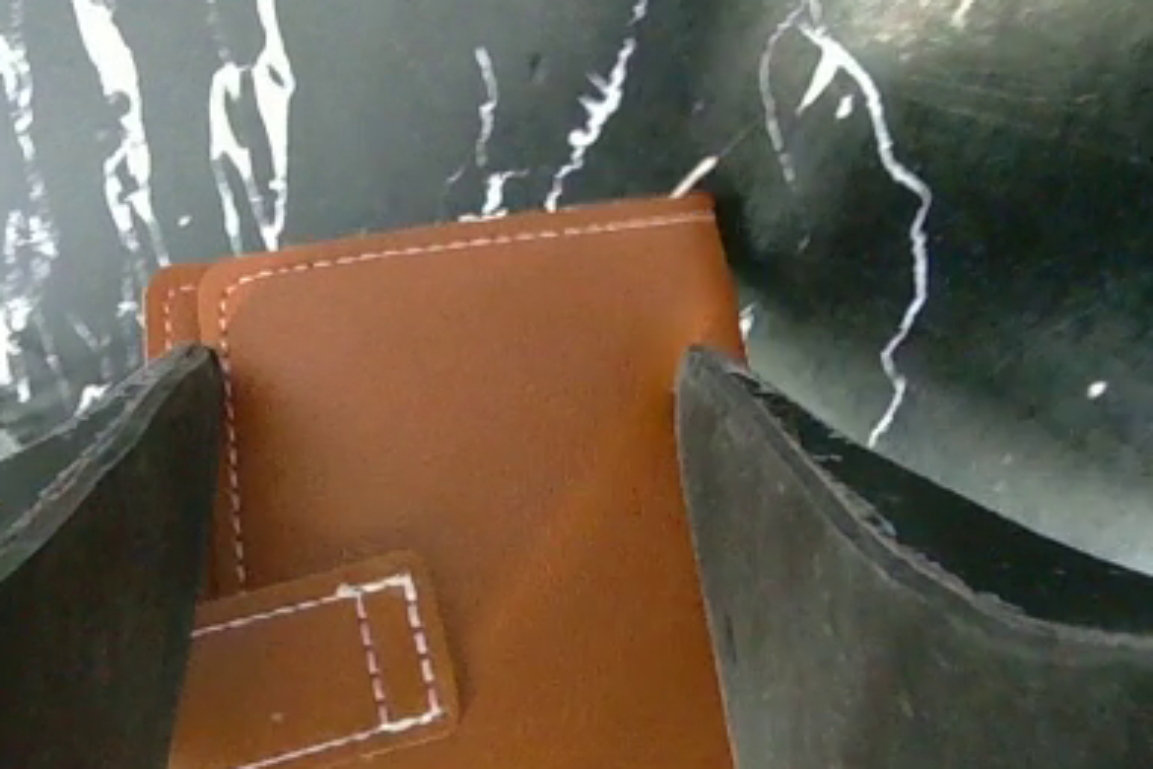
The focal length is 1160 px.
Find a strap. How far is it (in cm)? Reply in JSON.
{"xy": [314, 672], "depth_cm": 13.4}
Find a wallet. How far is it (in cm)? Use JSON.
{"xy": [450, 711], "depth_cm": 13.5}
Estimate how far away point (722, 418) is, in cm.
12.3
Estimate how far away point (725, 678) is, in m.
0.122
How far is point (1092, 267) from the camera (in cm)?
13.0
